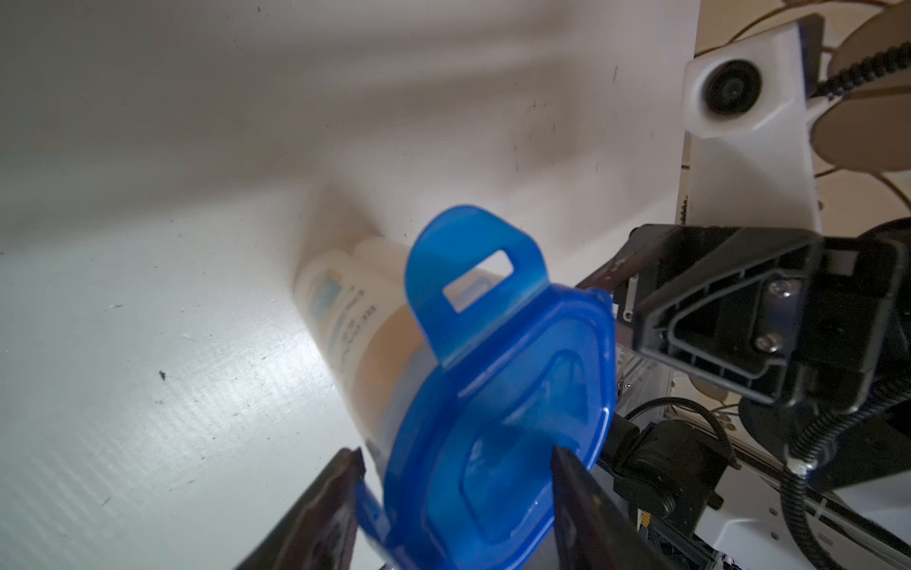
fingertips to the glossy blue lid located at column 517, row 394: 0.030 metres
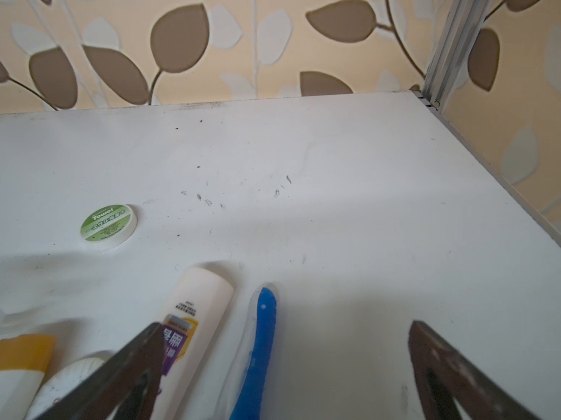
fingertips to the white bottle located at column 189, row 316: 0.108 metres
